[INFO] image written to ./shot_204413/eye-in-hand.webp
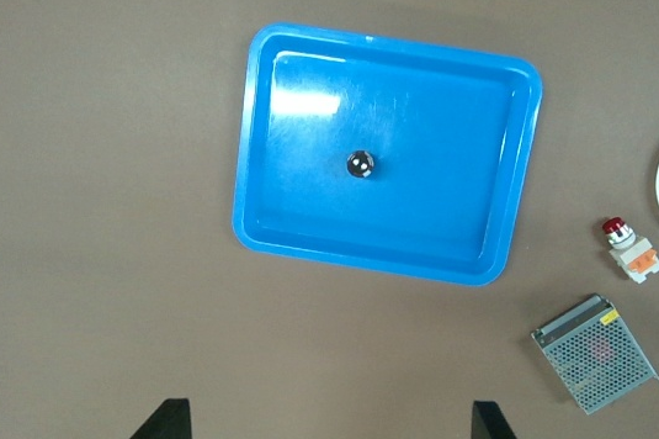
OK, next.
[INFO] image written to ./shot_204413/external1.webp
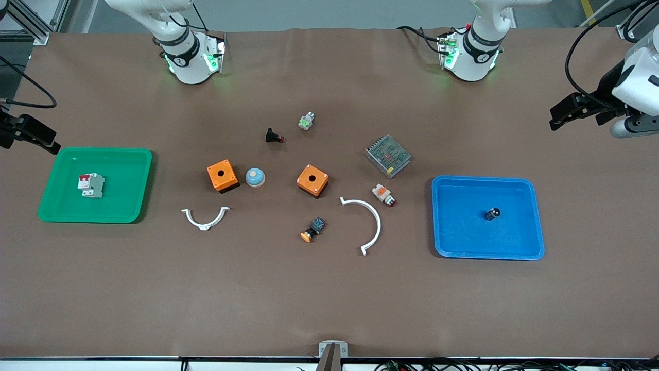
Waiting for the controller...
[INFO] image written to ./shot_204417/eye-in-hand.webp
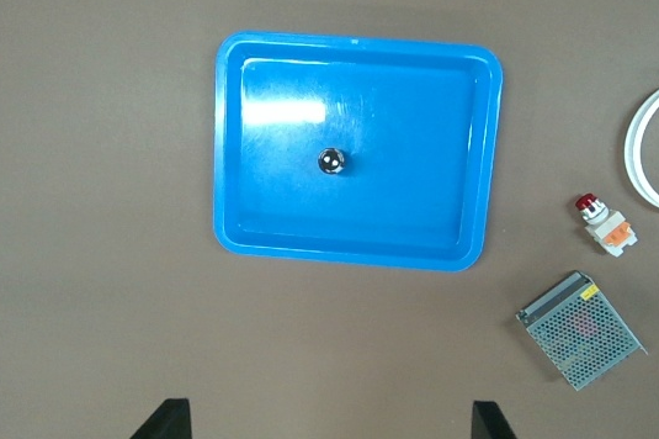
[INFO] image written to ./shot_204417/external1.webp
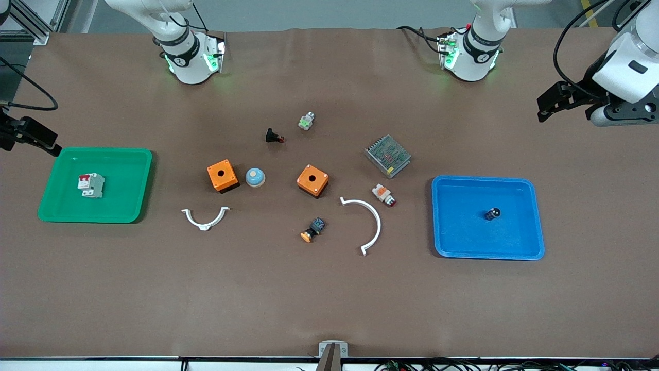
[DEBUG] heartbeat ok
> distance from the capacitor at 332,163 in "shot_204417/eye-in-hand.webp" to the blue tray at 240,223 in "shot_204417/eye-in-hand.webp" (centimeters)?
Straight line: 15.4 cm.
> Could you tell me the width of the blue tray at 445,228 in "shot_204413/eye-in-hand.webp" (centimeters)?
Close to 33.5 cm.
